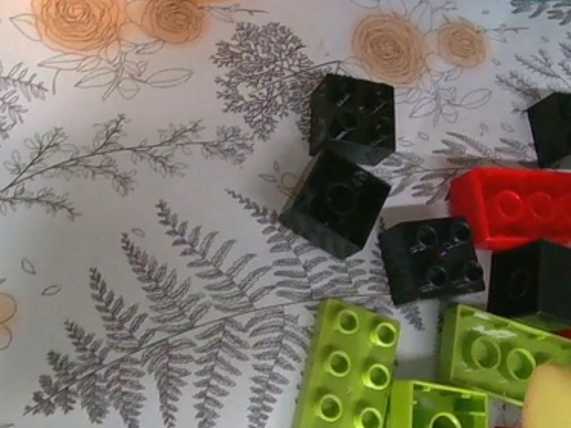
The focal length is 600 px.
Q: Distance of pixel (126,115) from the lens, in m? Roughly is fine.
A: 0.24 meters
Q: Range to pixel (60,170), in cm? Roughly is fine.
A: 22 centimeters
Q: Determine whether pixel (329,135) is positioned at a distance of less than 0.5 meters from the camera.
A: Yes
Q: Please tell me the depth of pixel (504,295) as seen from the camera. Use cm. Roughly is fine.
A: 26 centimeters
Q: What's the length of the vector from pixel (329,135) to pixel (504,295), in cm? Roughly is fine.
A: 10 centimeters
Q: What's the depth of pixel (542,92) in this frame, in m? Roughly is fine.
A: 0.32 meters
